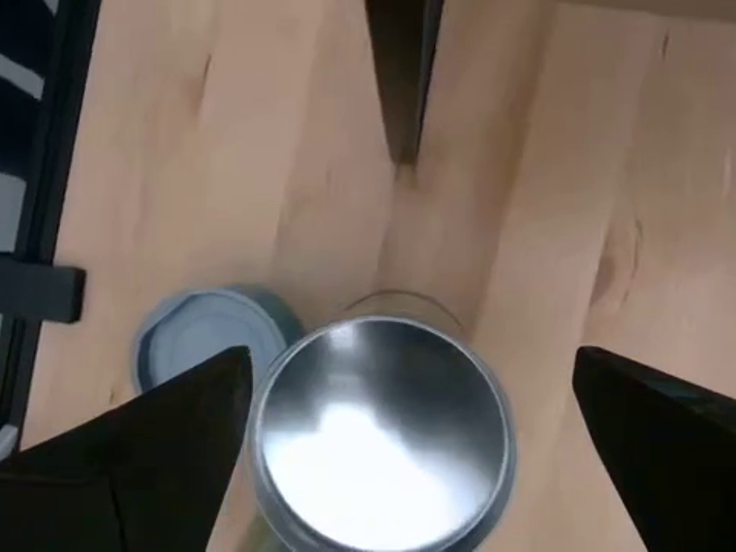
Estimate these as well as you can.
Is the spot at pixel (132, 373) nearer to the point the photo was taken from than the spot at pixel (729, 512)? No.
How far from the camera would you say the silvery-topped can at (384, 437) is? That's 12.6 centimetres.
I'd like to know the distance between the blue-grey-topped can at (212, 338) and the spot at pixel (414, 342). Straight line: 10.5 centimetres.
